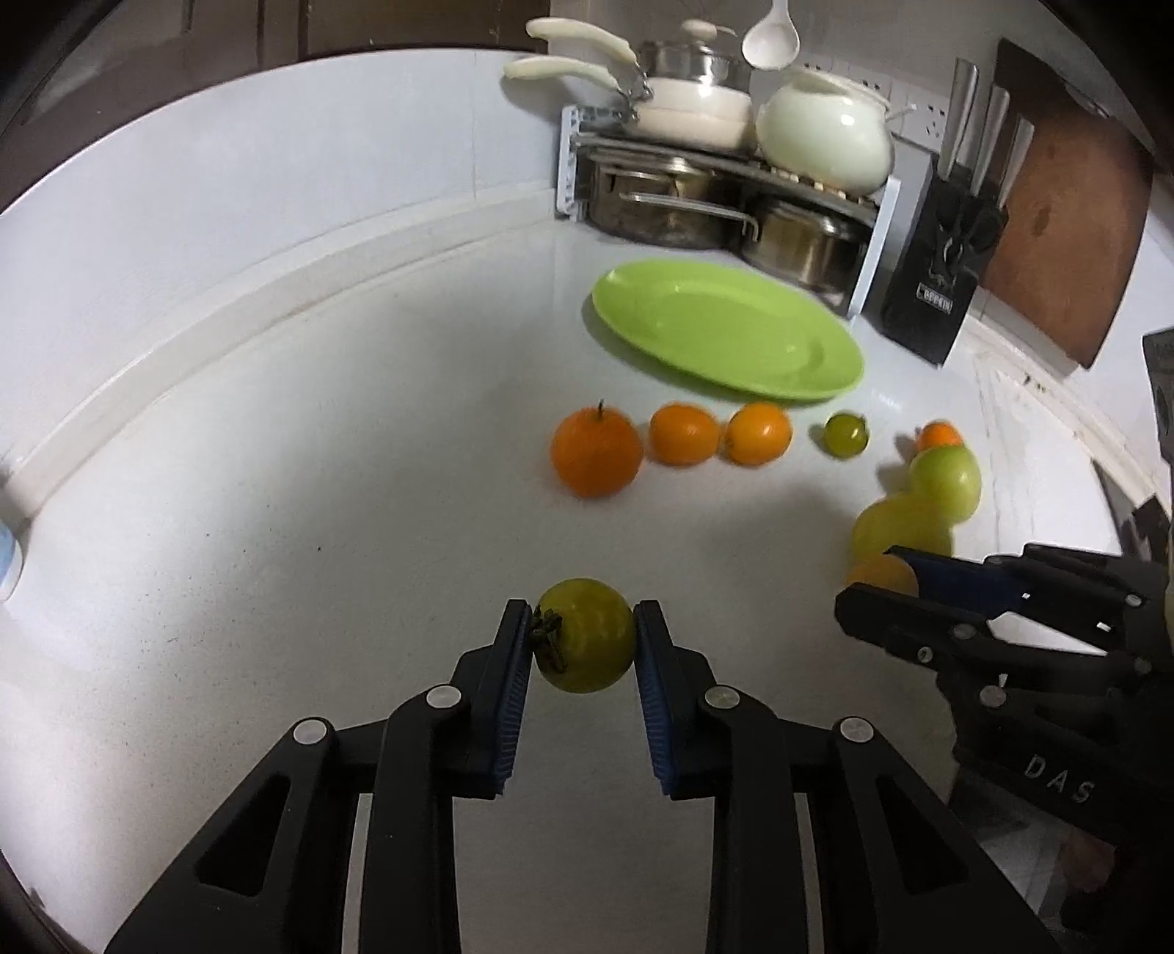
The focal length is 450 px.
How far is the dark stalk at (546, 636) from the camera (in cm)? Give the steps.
Physical span: about 1.4 cm
Edge pixels: (544, 612), (549, 668)
Span in pixels = sqrt((549 - 544)^2 + (668 - 612)^2) = 56 px
Depth = focal length * physical span / span in pixels = 450 * 1.4 / 56 = 11.2 cm
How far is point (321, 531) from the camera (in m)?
0.18
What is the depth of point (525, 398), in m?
0.25
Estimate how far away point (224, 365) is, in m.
0.28
